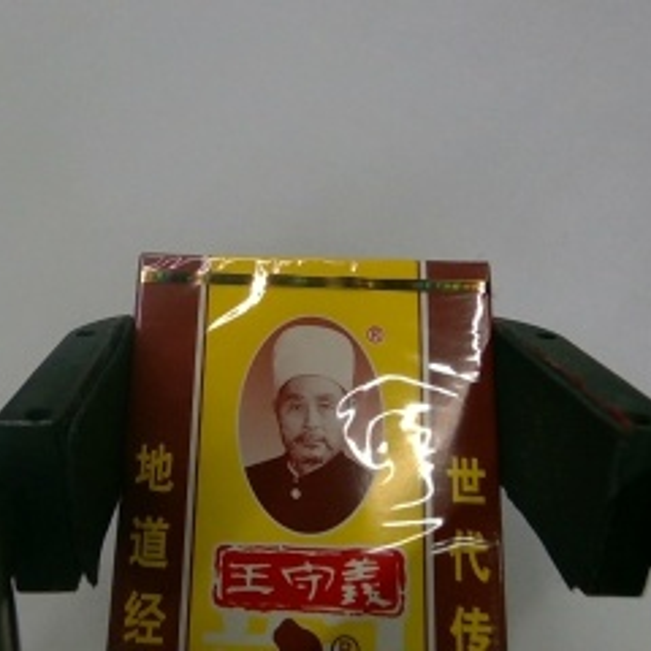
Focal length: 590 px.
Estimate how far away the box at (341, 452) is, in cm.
8.2
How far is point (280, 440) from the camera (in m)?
0.082
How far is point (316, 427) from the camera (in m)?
0.083
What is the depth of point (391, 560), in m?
0.078
